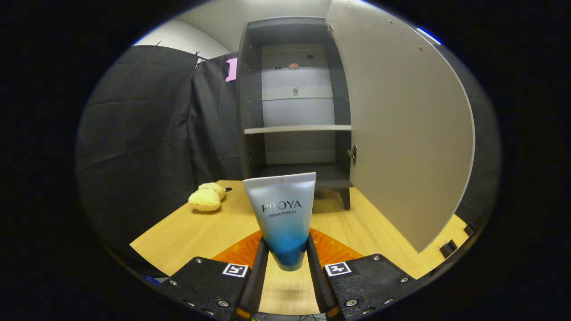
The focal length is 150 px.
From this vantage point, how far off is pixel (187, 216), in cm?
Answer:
Maybe 43.2cm.
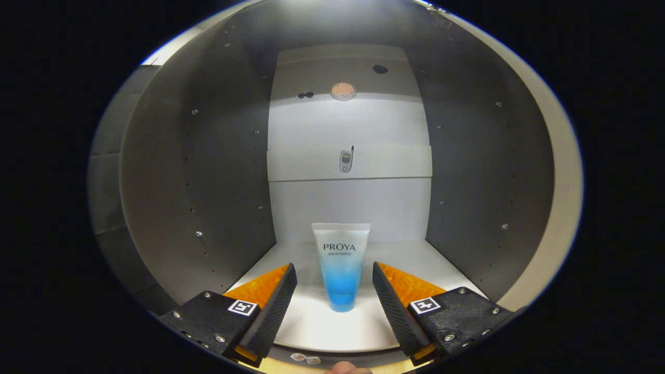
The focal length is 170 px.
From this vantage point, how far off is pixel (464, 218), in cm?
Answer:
Maybe 20.8cm.
